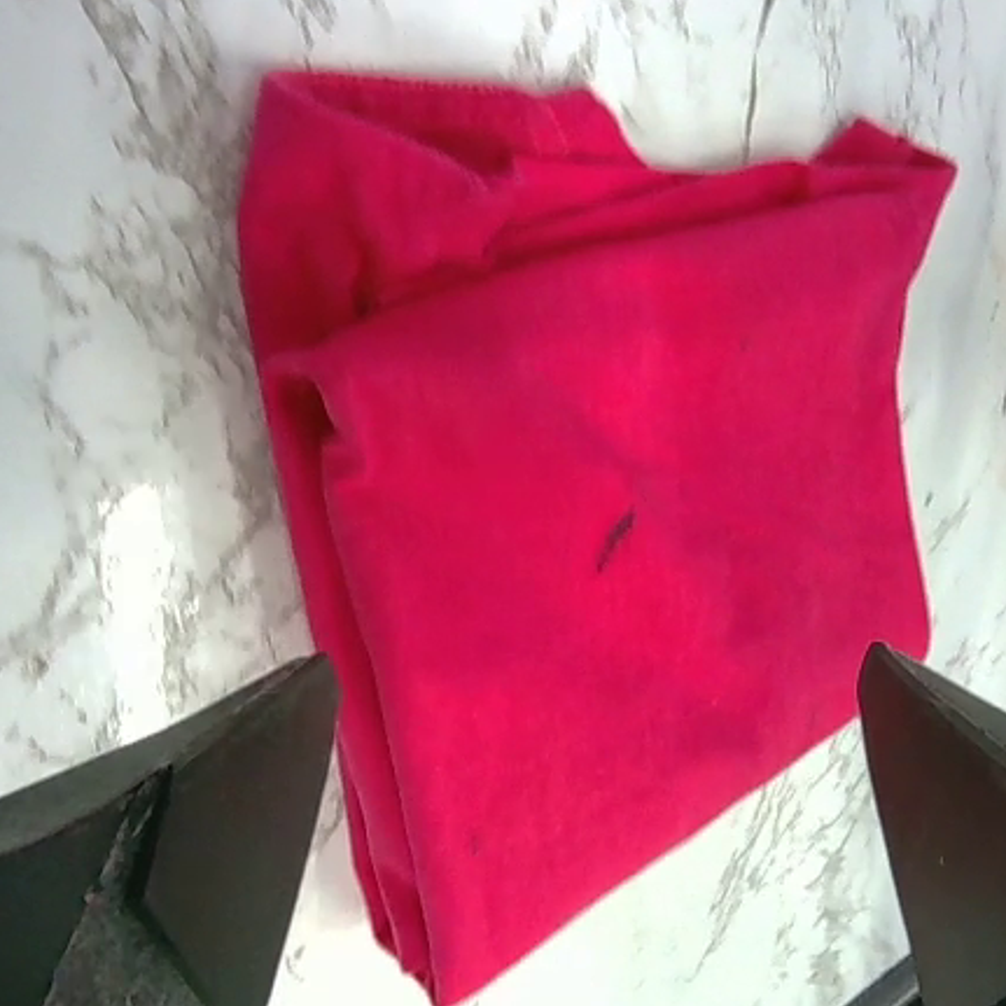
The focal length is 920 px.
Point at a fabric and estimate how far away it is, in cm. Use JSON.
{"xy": [582, 383], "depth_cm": 22.7}
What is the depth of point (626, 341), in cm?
23.7
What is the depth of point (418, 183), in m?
0.184
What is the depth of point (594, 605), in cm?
24.7
